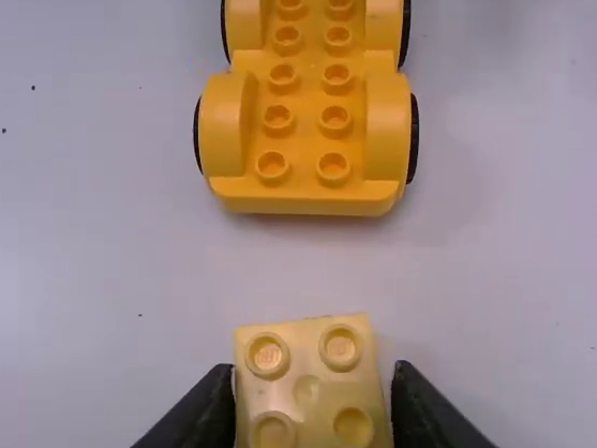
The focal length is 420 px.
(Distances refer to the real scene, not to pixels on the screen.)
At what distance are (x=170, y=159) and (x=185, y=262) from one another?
38 millimetres

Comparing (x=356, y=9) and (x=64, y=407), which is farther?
(x=356, y=9)

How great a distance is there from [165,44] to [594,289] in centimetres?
17.0

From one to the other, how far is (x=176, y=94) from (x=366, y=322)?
0.110 meters

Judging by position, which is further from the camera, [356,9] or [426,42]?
[426,42]

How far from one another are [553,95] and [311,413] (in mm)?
133

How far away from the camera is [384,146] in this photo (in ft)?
0.351

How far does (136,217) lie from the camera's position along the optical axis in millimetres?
133

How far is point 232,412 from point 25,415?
0.060 meters

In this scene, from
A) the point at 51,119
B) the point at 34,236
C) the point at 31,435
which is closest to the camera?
the point at 31,435

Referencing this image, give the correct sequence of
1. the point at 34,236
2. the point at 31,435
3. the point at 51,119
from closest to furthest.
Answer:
the point at 31,435 < the point at 34,236 < the point at 51,119

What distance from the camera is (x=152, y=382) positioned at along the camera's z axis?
0.111 m

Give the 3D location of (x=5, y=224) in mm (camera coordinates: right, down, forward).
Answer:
(-93, 0, 136)

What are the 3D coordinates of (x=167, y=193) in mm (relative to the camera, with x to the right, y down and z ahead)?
(-42, -10, 137)

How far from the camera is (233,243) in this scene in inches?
5.00

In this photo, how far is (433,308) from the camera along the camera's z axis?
114 mm

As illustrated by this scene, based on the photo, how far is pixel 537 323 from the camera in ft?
0.362

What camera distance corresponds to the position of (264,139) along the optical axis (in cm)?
11.7

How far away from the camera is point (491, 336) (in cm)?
11.0

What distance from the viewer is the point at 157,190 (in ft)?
0.450

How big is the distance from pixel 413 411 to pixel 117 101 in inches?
5.62

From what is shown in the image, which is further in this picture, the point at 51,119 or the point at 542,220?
the point at 51,119

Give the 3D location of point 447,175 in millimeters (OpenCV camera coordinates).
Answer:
(47, -15, 132)
